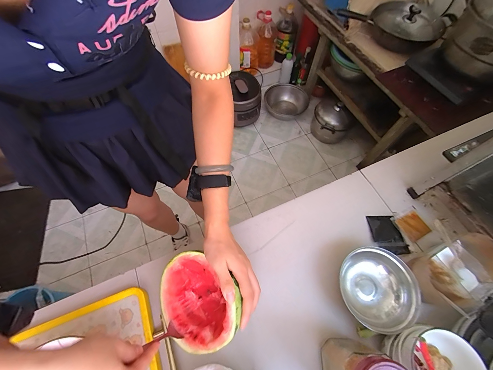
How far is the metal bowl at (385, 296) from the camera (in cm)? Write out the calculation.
Endpoints: (379, 247), (379, 333)
True size: about 17.1 cm
Size in the image = 333 - 247 = 86 px
Focal length: about 220 px
Distance from the camera = focal length * true size / size in the image = 220 * 17.1 / 86 = 43.7 cm
